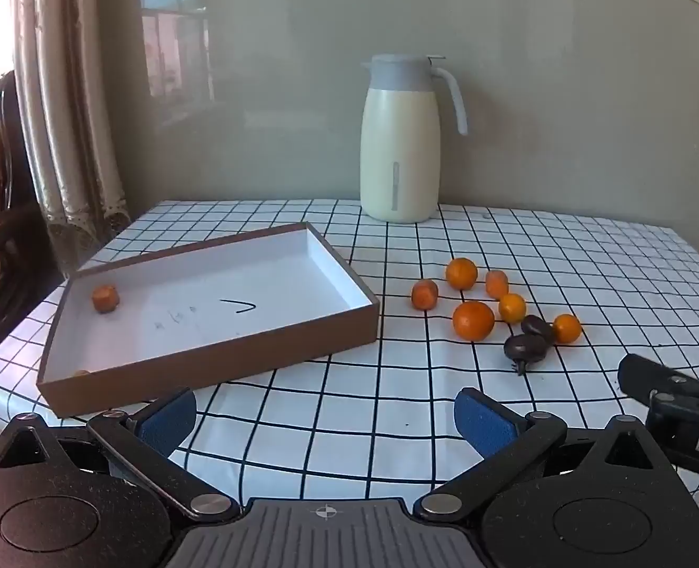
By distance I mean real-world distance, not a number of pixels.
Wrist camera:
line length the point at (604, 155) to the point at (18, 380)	38.6 inches.
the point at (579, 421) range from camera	11.2 inches.
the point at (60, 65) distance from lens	20.0 inches.
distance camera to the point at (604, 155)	24.5 inches.
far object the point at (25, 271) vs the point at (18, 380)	The point at (25, 271).
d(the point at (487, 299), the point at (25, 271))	35.9 inches.
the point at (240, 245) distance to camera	19.4 inches.
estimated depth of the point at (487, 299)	17.4 inches.
